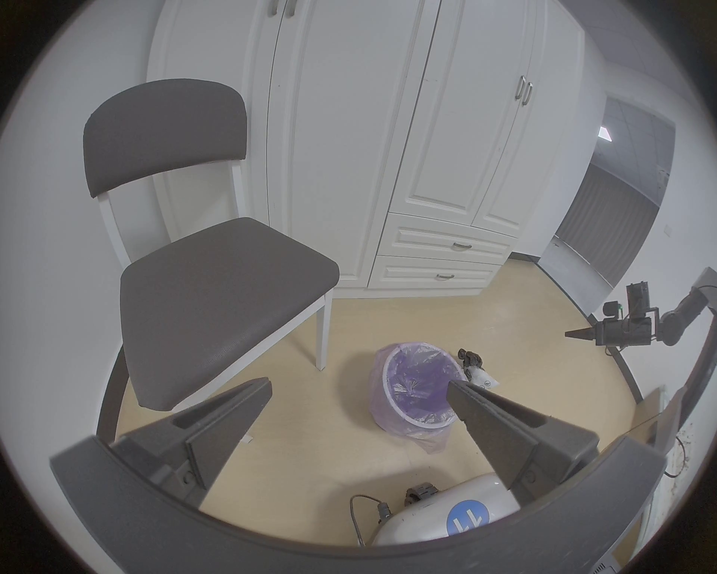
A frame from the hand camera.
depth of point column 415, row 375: 51.8 cm
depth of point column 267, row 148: 43.6 cm
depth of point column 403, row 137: 48.0 cm
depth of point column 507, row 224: 77.2 cm
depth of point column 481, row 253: 86.4 cm
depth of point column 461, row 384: 8.0 cm
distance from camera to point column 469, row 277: 98.0 cm
